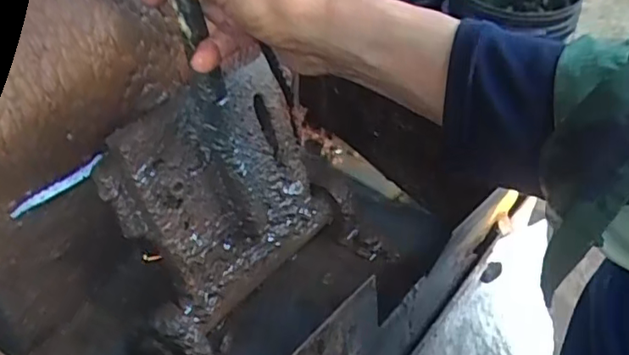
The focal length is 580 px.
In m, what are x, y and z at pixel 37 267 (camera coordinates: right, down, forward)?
(-0.227, 0.074, 0.474)

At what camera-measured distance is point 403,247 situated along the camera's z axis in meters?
0.569

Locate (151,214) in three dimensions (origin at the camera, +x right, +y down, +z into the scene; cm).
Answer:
(-12.3, 2.8, 43.7)

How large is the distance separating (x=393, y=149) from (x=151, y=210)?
0.931ft

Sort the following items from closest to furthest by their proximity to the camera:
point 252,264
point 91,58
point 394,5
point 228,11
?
point 394,5
point 228,11
point 91,58
point 252,264

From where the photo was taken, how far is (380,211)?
597 millimetres

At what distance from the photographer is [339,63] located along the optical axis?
32.8 centimetres

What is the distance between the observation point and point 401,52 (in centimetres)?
30.0

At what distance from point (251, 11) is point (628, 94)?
196mm

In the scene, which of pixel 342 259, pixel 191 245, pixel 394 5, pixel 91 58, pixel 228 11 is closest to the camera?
pixel 394 5

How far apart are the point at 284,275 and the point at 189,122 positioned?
0.649ft

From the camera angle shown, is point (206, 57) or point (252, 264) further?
point (252, 264)

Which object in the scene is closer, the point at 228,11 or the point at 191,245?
the point at 228,11

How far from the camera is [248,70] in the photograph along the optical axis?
0.476m

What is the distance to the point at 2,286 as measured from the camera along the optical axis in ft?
1.434

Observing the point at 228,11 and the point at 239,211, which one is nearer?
the point at 228,11

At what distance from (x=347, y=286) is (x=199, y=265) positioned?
159mm

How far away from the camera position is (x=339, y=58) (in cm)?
32.4

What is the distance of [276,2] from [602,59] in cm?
16.8

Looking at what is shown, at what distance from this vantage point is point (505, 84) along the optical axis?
0.291 m

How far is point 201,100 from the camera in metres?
0.423

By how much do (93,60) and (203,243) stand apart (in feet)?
0.539

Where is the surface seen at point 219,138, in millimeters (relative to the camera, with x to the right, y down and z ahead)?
(-72, -30, 443)
